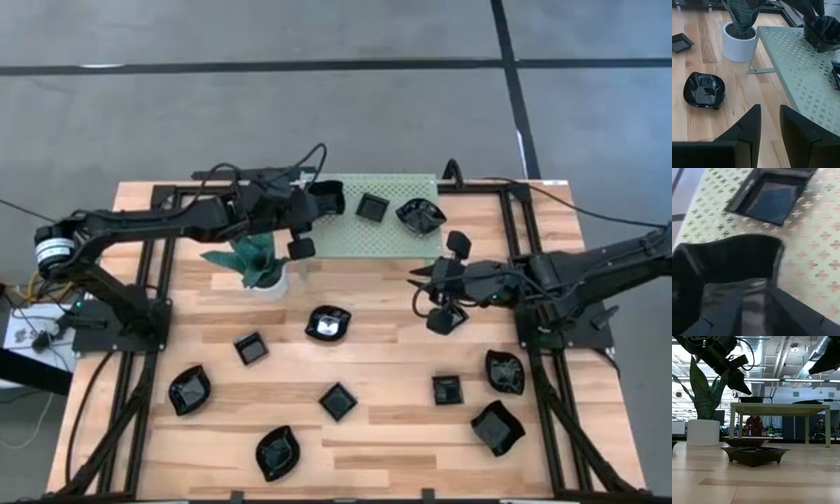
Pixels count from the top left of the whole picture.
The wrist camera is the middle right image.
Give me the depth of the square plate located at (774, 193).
approx. 8.3 inches
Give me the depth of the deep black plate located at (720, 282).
approx. 7.1 inches
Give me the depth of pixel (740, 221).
approx. 8.4 inches
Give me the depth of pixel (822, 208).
approx. 7.4 inches
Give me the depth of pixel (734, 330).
approx. 2.8 inches
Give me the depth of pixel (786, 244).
approx. 7.2 inches
